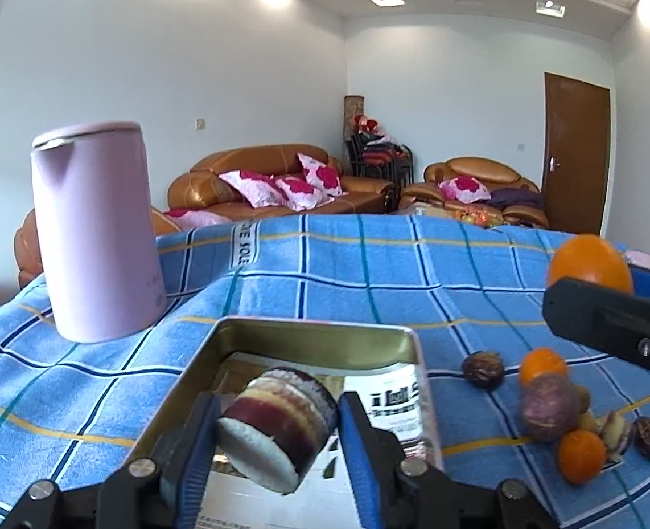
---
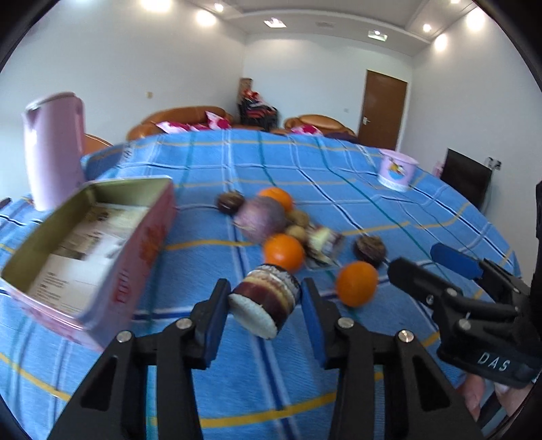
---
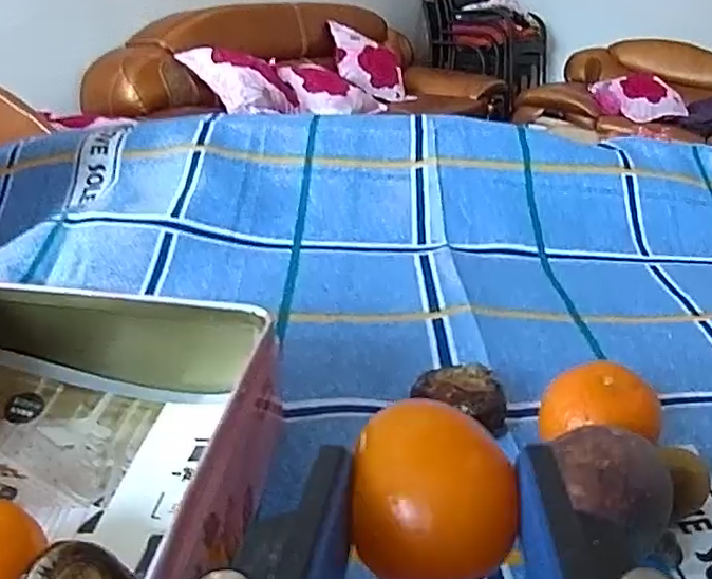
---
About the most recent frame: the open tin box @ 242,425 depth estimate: 7 inches
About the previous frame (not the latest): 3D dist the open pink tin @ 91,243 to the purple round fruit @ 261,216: 8 inches
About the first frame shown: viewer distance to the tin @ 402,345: 10 inches
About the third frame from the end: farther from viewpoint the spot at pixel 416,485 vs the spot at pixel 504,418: the spot at pixel 504,418
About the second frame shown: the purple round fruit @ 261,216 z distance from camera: 7 inches
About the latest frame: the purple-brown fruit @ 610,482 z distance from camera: 6 inches
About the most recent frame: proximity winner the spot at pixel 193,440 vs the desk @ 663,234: the spot at pixel 193,440
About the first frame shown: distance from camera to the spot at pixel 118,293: 12 inches
